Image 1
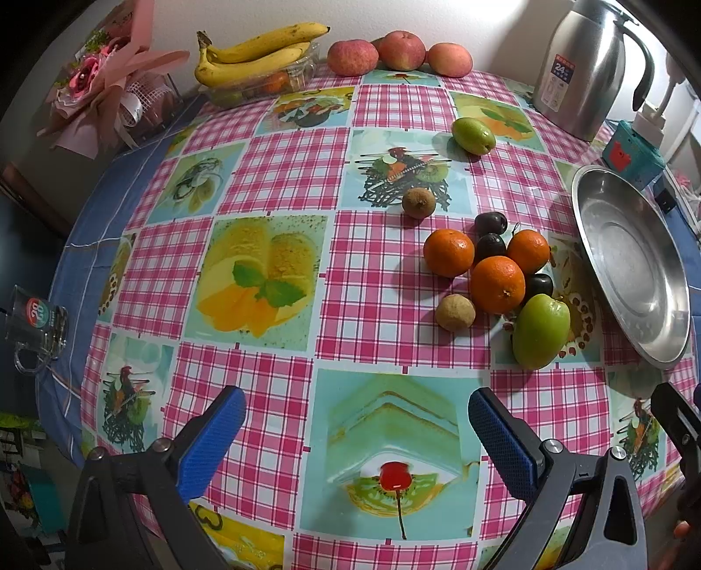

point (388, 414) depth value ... 16 cm
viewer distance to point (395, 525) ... 13 cm
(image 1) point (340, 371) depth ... 18 cm
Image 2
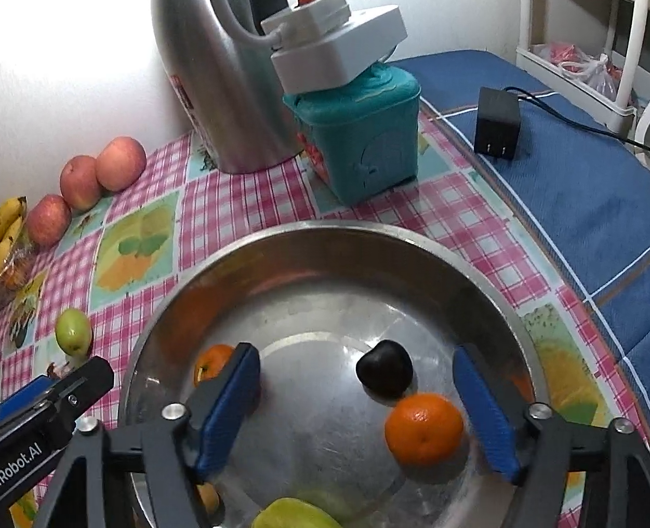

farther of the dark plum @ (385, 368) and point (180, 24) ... Point (180, 24)
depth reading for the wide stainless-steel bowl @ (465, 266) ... 15 cm
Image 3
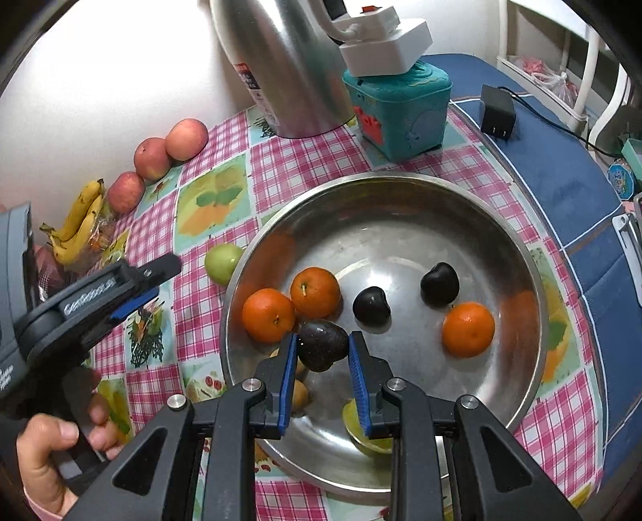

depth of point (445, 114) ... 17 cm
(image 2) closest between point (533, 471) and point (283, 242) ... Point (533, 471)
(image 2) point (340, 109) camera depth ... 17 cm
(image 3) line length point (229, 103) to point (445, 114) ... 34 cm
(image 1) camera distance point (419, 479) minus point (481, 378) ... -2 cm
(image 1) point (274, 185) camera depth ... 24 cm
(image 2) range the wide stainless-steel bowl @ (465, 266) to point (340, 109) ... 11 cm
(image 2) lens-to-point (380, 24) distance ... 17 cm
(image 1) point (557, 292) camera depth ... 18 cm
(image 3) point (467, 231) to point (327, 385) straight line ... 16 cm
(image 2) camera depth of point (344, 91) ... 18 cm
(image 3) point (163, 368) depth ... 22 cm
